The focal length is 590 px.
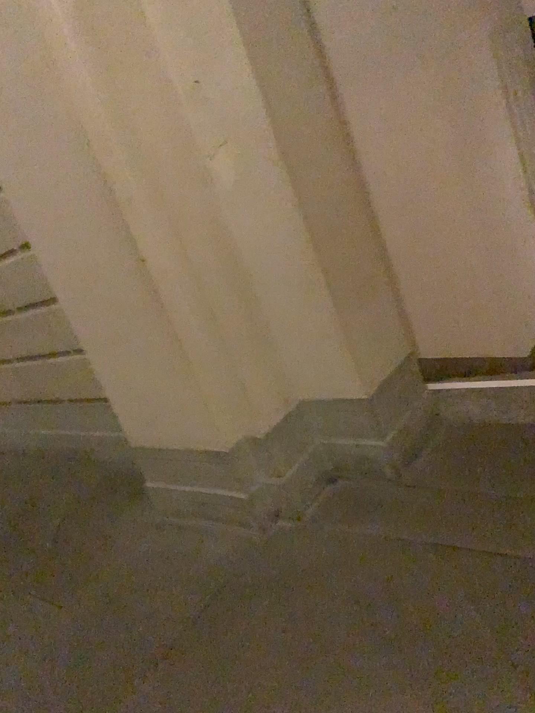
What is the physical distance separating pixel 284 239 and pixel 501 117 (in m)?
3.15

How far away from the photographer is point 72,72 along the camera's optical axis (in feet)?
5.45

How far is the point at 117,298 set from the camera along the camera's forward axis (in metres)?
1.99

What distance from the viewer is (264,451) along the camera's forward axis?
2.11 metres

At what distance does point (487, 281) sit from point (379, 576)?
8.47 ft

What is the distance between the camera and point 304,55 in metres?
1.89

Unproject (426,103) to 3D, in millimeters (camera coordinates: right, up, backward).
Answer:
(891, 1366, -3287)

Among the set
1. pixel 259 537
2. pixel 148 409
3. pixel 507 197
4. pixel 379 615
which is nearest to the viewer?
pixel 379 615

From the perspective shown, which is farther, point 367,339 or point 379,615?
point 367,339

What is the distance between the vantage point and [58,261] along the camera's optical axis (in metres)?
2.12

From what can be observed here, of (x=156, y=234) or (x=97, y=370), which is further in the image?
(x=97, y=370)

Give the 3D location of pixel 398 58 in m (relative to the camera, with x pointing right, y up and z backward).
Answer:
(0.69, 1.51, -3.08)

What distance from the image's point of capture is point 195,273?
1.87 meters

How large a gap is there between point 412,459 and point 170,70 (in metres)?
1.54

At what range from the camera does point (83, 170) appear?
178cm

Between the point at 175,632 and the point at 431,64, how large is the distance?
10.5 feet

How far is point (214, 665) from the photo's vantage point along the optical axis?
63.0 inches

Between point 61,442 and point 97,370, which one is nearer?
point 97,370

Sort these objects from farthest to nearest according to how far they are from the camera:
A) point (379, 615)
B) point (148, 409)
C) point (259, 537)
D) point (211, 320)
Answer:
point (148, 409)
point (259, 537)
point (211, 320)
point (379, 615)

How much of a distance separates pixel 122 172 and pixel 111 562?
1462mm

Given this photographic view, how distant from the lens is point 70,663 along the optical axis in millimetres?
1835

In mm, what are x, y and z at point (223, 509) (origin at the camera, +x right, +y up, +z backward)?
(-163, -609, -2240)

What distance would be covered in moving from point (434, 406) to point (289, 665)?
1.22 meters
